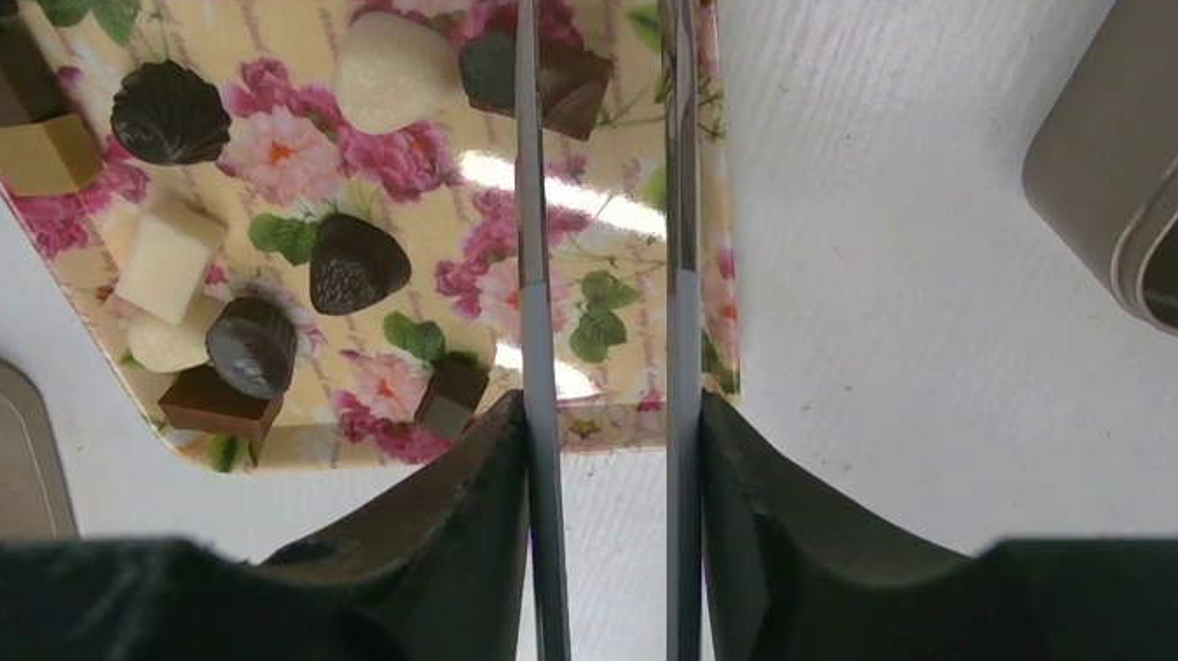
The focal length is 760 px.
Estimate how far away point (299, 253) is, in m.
0.24
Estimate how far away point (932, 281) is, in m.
0.24
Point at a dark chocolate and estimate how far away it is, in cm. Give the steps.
Location: (171, 119)
Opposite edges: (171, 61), (171, 164)
Size in the image = 164 - 61 = 103 px
Physical size ≈ 2.8 cm
Distance = focal length × physical size / size in the image = 760 × 2.8 / 103 = 20.7 cm
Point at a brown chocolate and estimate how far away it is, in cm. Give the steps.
Location: (203, 405)
Opposite edges: (170, 387), (268, 429)
Size in the image = √((268 - 170)² + (429 - 387)²) = 107 px
Physical size ≈ 3.7 cm
Distance = focal length × physical size / size in the image = 760 × 3.7 / 107 = 26.3 cm
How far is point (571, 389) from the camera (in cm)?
26.8
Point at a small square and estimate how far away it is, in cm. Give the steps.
Location: (42, 154)
Opposite edges: (32, 124), (44, 193)
Size in the image = √((44 - 32)² + (193 - 124)²) = 70 px
Physical size ≈ 2.0 cm
Distance = focal length × physical size / size in the image = 760 × 2.0 / 70 = 21.7 cm
